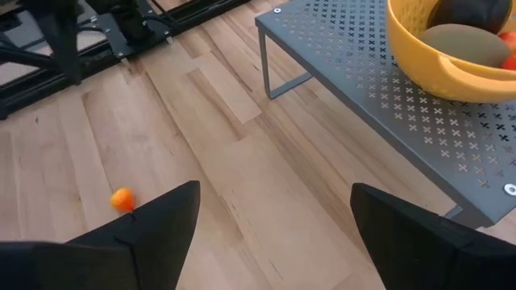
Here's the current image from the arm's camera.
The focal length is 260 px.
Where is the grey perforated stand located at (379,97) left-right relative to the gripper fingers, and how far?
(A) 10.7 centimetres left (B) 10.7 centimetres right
B
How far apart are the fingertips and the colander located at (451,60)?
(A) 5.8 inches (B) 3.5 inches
A
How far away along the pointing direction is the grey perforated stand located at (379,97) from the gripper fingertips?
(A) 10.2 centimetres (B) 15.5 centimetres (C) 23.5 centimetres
B
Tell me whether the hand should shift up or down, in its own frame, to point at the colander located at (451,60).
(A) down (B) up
B
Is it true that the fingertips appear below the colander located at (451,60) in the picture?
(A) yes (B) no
A
